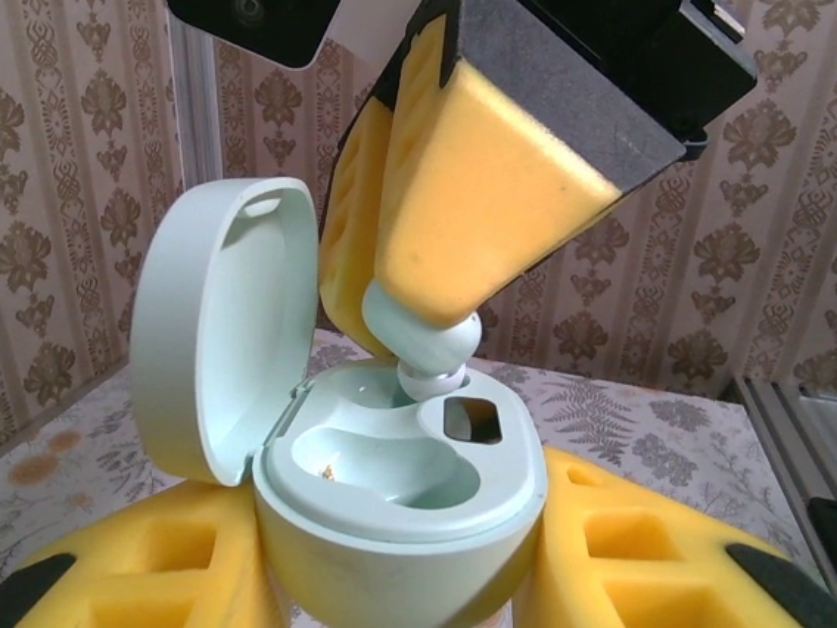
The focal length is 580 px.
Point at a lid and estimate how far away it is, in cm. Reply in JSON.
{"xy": [226, 297], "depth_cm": 8.7}
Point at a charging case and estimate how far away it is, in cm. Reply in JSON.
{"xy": [363, 465], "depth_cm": 8.1}
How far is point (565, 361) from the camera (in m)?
0.763
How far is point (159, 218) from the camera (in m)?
0.766
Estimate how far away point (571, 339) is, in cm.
74.9
